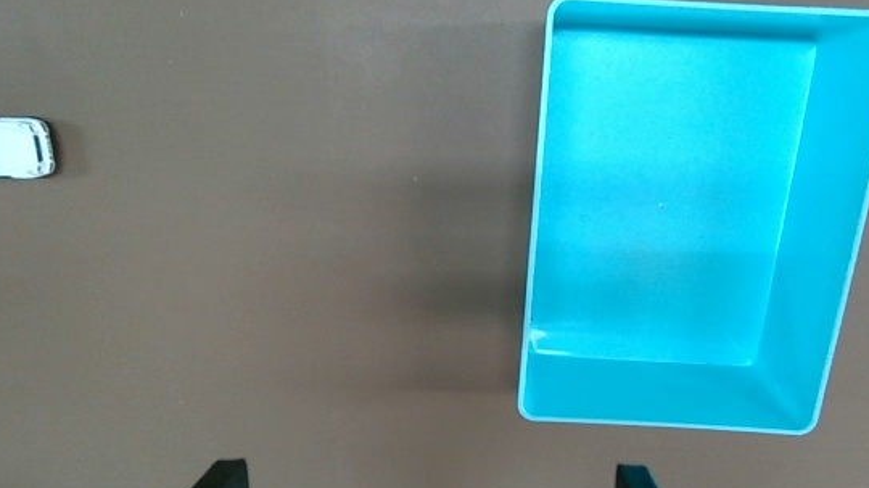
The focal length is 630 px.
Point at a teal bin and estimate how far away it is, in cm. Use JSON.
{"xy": [712, 134], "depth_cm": 52.7}
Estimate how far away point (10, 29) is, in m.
0.523
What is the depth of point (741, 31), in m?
0.491
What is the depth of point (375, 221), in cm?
55.8
